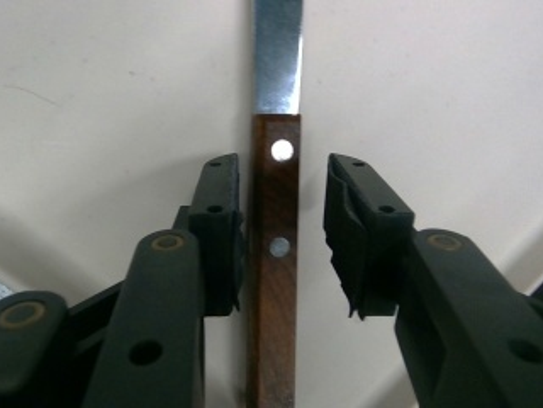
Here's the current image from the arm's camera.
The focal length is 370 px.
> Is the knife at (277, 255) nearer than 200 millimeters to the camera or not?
Yes
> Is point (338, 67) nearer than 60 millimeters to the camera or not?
No
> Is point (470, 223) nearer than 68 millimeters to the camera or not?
No
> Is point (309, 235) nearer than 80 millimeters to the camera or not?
No
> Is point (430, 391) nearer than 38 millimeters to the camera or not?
No
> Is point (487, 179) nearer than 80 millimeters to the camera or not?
No
